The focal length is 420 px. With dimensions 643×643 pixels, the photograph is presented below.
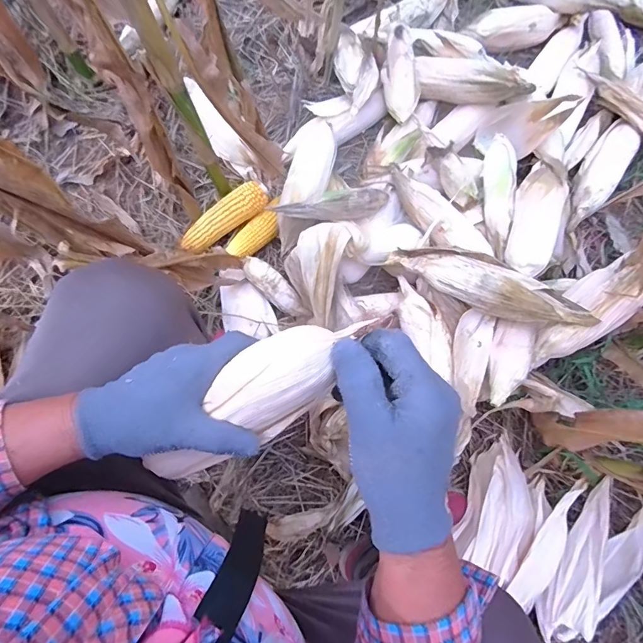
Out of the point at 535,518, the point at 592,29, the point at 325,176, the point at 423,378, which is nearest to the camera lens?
the point at 423,378

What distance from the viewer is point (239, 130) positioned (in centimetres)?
62.3

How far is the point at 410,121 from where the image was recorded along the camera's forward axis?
812 millimetres

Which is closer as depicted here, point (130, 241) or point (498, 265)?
point (130, 241)

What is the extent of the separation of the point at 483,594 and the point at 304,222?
0.603 meters

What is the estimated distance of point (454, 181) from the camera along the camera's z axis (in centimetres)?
76.6

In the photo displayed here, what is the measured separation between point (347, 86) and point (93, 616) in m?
0.866

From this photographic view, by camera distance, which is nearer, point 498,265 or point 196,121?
point 196,121

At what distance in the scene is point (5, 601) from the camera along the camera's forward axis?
20.5 centimetres

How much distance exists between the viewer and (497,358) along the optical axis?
67.8 centimetres

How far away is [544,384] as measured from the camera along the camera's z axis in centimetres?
73.5

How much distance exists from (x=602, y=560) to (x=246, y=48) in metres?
1.212

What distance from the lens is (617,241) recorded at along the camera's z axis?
2.675 ft

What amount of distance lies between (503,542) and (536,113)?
2.475 ft

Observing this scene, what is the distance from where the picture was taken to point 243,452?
293mm

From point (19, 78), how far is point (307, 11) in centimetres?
65.7

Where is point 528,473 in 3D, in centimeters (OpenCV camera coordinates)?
(36.5, 26.8, 73.2)

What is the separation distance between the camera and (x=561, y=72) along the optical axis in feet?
2.762

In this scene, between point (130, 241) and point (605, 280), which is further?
point (605, 280)

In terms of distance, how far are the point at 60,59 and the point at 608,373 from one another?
1.337 metres

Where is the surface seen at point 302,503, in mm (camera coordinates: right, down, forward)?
(-34, 332, 756)

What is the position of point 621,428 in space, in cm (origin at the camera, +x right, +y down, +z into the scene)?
(38.0, 13.5, 52.6)

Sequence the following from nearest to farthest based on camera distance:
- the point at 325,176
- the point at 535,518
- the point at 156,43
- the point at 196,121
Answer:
the point at 156,43 < the point at 196,121 < the point at 535,518 < the point at 325,176
